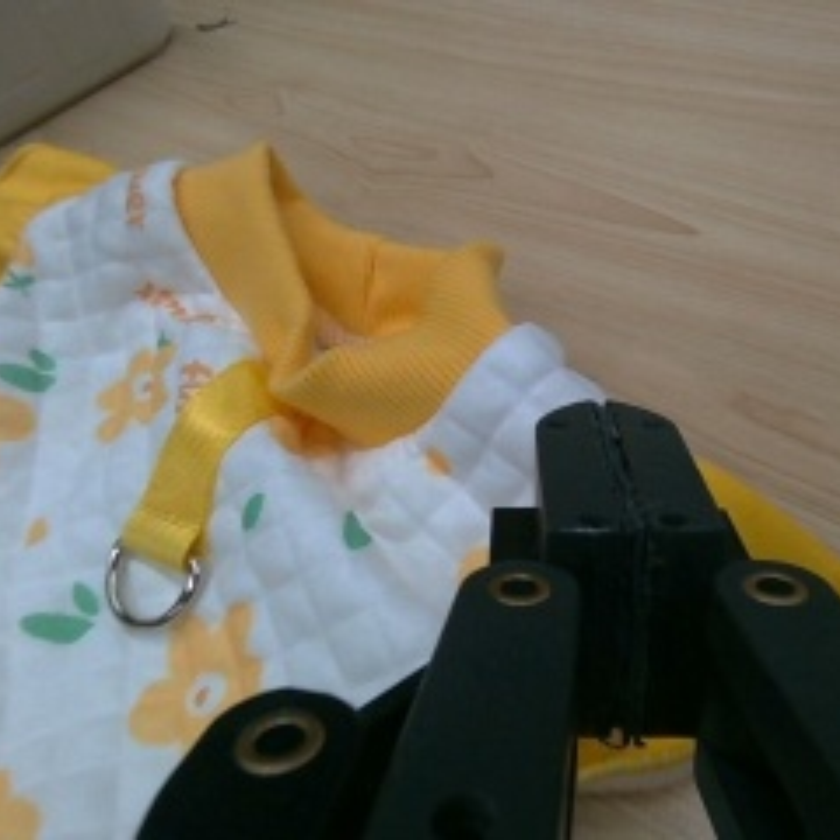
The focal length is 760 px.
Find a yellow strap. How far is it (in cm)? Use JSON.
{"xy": [229, 407], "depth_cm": 15.7}
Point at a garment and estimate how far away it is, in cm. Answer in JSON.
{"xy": [1, 712], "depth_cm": 13.9}
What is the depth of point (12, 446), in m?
0.173
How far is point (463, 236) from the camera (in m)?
0.226
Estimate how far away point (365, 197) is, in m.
0.245
